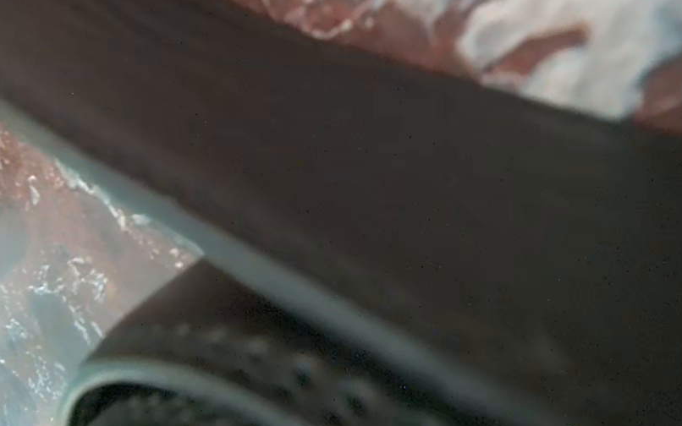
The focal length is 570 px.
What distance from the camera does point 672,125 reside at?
5.1 cm

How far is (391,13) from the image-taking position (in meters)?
0.062

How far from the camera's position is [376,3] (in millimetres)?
62

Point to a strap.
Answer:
(363, 150)

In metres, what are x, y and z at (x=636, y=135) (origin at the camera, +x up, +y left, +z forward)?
(0.007, -0.026, 0.053)

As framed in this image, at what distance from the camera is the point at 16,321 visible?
194 mm

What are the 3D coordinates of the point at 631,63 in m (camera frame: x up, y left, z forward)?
(0.012, -0.025, 0.051)

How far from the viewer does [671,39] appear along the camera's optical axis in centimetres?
4.8

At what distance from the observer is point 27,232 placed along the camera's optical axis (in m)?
0.154

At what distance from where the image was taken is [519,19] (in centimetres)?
5.4

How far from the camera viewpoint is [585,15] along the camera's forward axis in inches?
2.02

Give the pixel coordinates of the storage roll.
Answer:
(298,421)
